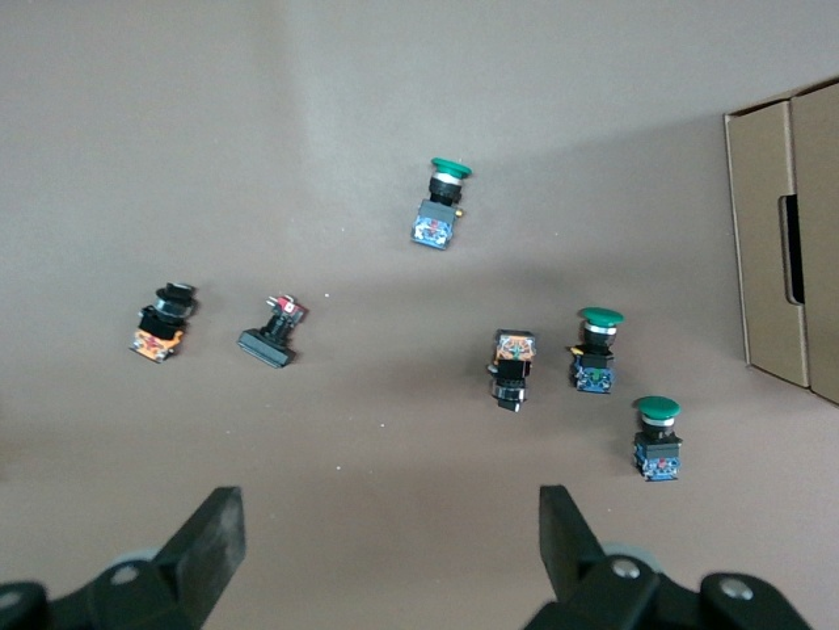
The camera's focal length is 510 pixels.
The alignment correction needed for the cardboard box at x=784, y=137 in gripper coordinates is 0.292 m to the right and 0.171 m up.
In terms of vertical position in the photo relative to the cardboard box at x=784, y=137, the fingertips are further down.
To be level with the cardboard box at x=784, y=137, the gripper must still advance 0.242 m.
